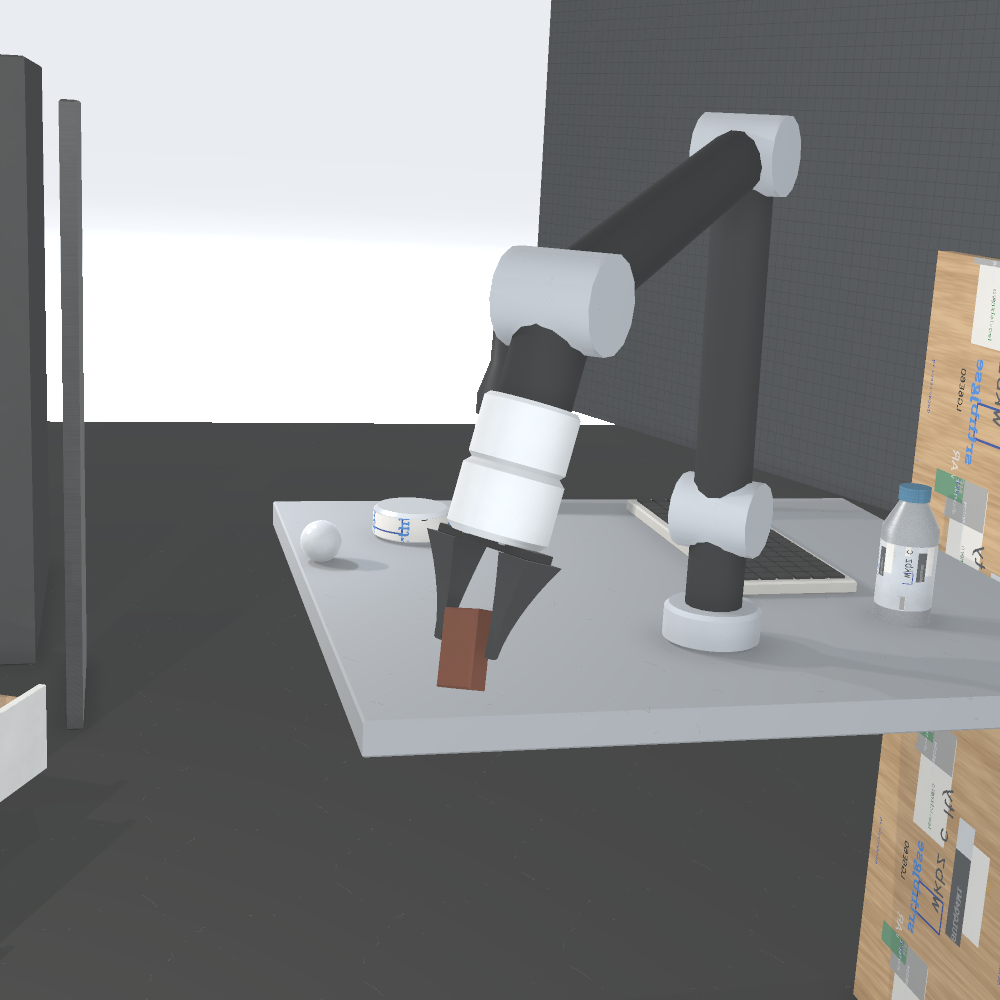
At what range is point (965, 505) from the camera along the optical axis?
194.0 centimetres

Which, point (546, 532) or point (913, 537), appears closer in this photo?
point (546, 532)

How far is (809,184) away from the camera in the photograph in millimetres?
5460

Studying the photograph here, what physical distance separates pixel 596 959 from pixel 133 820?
86.2 cm

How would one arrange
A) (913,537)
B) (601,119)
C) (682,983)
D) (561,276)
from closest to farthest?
(561,276) < (913,537) < (682,983) < (601,119)

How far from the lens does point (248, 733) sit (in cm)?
307.4

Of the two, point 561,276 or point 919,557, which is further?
point 919,557

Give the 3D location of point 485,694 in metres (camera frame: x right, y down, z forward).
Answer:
(-0.012, 0.157, 1.264)

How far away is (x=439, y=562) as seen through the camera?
3.441ft

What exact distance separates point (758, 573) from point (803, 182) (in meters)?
4.143

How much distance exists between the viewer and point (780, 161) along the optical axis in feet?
4.235

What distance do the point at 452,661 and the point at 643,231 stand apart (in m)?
0.328

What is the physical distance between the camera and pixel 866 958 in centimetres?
220.3

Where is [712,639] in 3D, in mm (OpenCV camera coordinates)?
(188, 123, 1385)

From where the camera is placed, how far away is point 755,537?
1.385m

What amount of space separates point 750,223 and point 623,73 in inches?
206.37

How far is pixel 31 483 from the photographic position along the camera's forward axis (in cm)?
329.5
